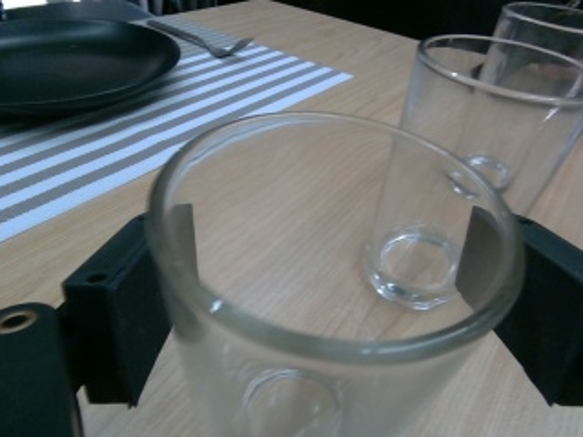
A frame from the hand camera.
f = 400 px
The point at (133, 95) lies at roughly 30.6 cm from the camera.
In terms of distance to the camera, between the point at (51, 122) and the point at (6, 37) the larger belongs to the point at (6, 37).
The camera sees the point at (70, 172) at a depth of 25.3 cm.
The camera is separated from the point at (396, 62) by 46.7 cm.
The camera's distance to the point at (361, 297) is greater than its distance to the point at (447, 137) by 3.9 cm.
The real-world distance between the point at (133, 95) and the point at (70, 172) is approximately 8.7 cm.
